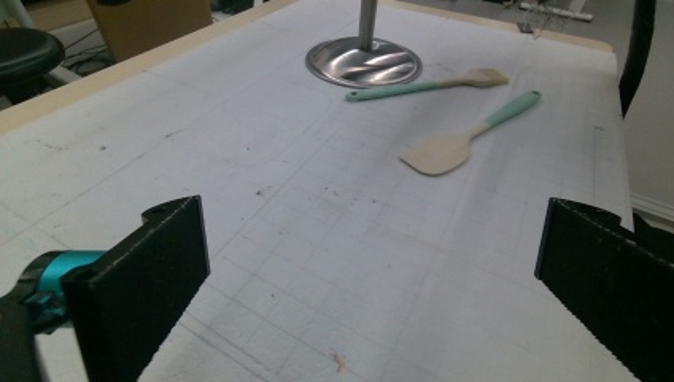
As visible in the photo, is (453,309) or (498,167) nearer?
(453,309)

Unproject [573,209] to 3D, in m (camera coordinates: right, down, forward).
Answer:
(0.055, 0.004, 0.080)

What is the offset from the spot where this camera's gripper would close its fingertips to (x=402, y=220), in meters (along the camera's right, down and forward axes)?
(0.039, 0.015, 0.141)

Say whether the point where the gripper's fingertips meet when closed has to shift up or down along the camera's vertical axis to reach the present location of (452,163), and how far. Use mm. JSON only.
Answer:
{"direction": "up", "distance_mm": 31}

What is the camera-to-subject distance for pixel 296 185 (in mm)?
276

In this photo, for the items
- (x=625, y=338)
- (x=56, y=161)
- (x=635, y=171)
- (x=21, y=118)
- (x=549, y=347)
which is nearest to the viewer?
(x=625, y=338)

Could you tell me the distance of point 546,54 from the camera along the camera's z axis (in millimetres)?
483

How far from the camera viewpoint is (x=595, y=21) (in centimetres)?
229.6

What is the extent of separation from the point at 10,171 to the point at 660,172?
5.549ft

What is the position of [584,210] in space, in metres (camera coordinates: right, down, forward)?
(0.057, 0.005, 0.079)

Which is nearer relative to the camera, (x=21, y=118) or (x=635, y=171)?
(x=21, y=118)

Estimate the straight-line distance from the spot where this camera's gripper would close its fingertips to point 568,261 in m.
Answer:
0.056

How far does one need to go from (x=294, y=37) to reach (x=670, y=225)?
130.1cm

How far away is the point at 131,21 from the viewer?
1583 mm

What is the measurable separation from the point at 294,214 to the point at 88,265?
7.63 inches

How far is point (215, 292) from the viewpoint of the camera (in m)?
0.208

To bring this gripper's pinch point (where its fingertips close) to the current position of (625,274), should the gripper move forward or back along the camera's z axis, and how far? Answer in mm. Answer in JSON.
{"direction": "back", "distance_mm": 48}

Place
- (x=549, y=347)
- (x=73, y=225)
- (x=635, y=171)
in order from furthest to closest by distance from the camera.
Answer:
1. (x=635, y=171)
2. (x=73, y=225)
3. (x=549, y=347)

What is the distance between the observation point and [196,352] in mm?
182

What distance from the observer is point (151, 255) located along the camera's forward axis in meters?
0.071

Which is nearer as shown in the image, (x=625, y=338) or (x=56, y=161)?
(x=625, y=338)

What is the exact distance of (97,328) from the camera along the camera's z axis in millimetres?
57

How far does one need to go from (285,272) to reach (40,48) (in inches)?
43.19

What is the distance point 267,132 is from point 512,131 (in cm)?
24.1

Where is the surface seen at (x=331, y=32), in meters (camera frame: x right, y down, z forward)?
(-0.009, -0.233, 0.509)

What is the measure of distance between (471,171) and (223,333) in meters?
0.229

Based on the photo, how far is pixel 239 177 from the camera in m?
0.281
